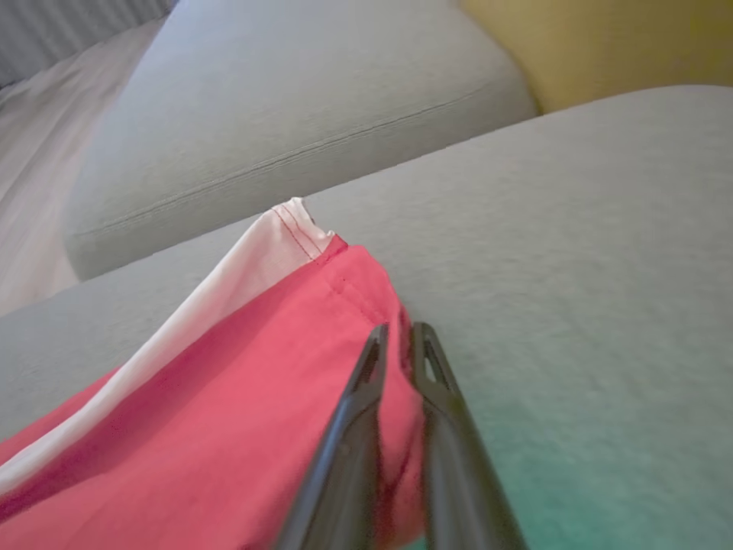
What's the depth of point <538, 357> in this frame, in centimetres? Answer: 13.8 cm
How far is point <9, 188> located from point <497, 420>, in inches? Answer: 82.5 in
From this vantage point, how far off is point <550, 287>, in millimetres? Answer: 158 mm
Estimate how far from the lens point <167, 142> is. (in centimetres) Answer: 43.2 cm
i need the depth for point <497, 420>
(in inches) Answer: 5.0 in
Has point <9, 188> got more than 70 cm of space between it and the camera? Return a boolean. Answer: True
